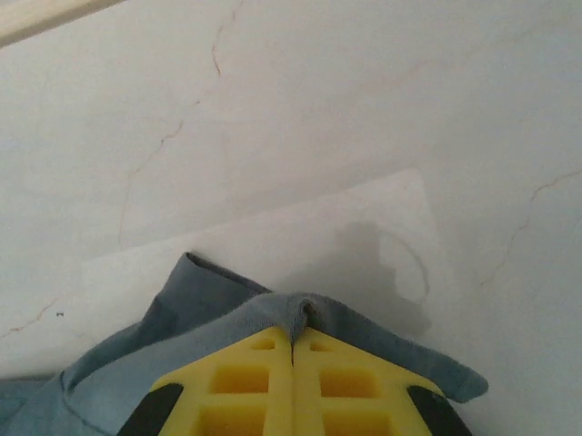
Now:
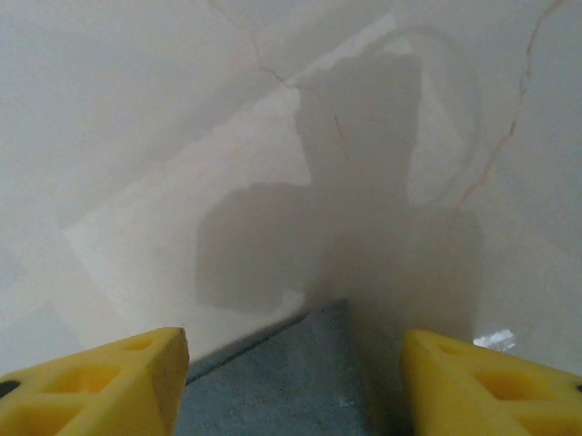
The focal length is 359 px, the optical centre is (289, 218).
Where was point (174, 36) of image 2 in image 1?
[387, 193]
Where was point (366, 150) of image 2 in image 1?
[448, 255]
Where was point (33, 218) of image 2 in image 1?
[291, 240]
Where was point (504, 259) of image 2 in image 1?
[493, 313]
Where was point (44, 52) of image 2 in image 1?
[332, 181]
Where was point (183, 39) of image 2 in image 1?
[390, 195]
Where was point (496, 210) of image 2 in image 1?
[493, 292]
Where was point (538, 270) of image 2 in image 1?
[506, 322]
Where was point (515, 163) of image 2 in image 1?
[502, 276]
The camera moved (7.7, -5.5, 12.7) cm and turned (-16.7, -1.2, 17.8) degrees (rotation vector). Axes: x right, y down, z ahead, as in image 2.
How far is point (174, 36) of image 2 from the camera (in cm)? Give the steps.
Same point in image 1: (387, 193)
Lens distortion: small
With the camera's turn undone = (387, 193) rotated by (16.7, 1.2, -17.8) degrees = (373, 50)
Shift in x = 373 - 174 = 199 px
Pixels from centre = 373 - 289 = 84 px
Depth = (focal length * move right - pixels from centre * move ahead) / shift = (359 * 7.7 - 84 * 12.7) / 199 = (2764.3 - 1066.8) / 199 = 1697.5 / 199 = 8.5 cm
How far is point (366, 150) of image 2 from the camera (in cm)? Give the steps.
Same point in image 1: (448, 255)
Lens distortion: small
With the camera's turn undone = (448, 255) rotated by (16.7, 1.2, -17.8) degrees = (450, 97)
Shift in x = 450 - 366 = 84 px
Pixels from centre = 450 - 289 = 161 px
Depth = (focal length * move right - pixels from centre * move ahead) / shift = (359 * 7.7 - 161 * 12.7) / 84 = (2764.3 - 2044.7) / 84 = 719.6 / 84 = 8.6 cm
